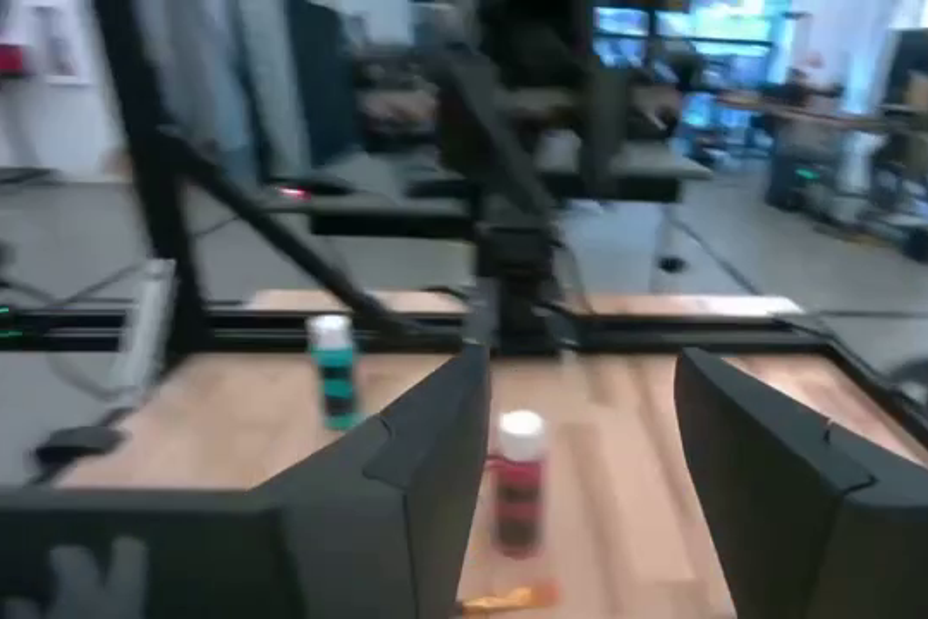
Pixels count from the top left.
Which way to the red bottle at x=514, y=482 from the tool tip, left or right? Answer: left
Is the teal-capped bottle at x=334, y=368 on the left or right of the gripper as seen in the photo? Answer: left
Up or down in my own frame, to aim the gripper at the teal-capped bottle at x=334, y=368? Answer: down
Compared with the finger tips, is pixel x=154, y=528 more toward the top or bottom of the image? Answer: bottom
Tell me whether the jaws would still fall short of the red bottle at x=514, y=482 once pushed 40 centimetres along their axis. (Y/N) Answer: N
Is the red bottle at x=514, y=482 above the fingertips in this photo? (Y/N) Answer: N
